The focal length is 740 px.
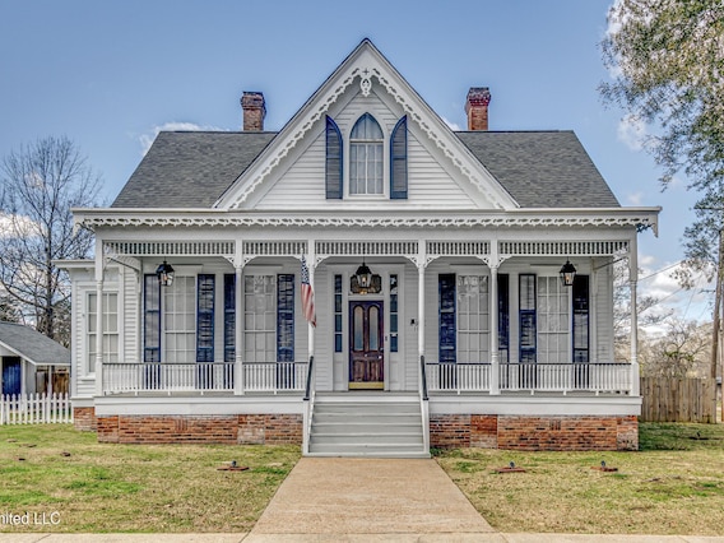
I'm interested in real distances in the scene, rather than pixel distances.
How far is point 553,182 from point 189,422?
32.6ft

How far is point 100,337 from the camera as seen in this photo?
15.1m

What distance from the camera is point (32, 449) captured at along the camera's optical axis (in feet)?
45.7

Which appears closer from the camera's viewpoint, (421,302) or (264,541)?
(264,541)

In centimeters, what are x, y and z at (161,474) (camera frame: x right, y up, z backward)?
(-296, -300, -1086)

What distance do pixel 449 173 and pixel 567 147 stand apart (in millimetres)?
4997

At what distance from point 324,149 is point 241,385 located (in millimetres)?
5338

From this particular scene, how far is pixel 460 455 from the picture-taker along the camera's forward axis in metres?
13.3

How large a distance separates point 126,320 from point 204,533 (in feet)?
35.3

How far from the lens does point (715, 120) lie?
13.3 m

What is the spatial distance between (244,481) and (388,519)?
293 centimetres

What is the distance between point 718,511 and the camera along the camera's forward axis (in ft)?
28.6

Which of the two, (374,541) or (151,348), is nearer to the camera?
(374,541)

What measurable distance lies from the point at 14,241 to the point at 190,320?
2129 cm

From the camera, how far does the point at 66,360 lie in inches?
1225

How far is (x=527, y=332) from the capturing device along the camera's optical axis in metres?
16.6

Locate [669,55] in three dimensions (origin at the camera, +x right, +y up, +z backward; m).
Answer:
(5.85, 4.11, -14.08)

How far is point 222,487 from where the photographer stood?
32.4 feet

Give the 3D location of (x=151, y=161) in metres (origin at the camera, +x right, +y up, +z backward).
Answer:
(-5.35, 2.80, -18.68)

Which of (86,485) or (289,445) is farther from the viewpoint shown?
(289,445)

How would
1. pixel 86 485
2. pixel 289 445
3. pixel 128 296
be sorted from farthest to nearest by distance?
pixel 128 296 > pixel 289 445 > pixel 86 485

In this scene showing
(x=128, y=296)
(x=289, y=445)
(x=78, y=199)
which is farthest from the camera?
(x=78, y=199)

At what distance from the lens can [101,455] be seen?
12899mm
